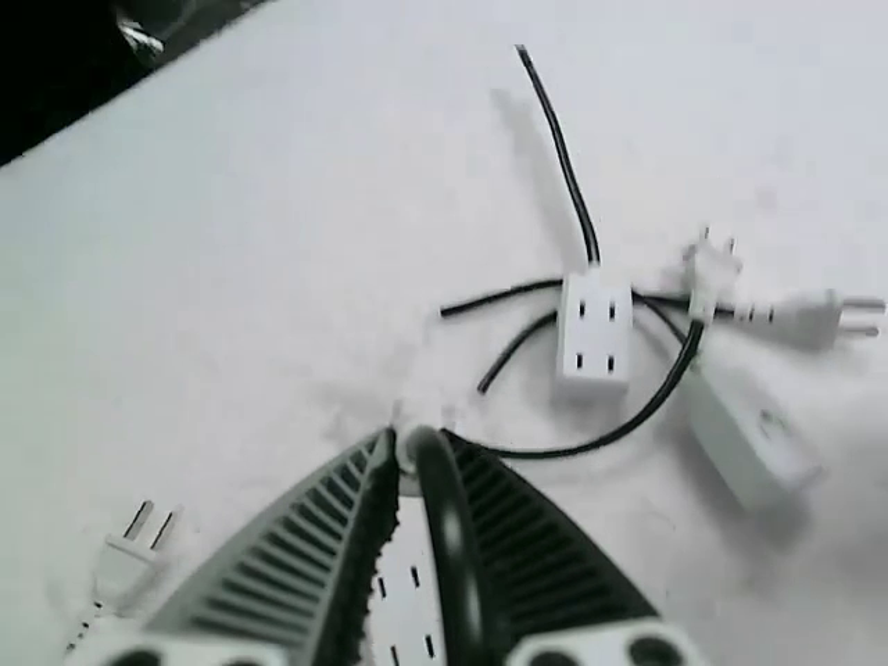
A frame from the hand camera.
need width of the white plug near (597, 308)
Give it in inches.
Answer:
That'd be about 1.1 inches.
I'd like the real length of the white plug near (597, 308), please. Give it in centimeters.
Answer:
Probably 5.2 centimeters.
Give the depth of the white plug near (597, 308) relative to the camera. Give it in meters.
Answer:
About 0.249 meters.
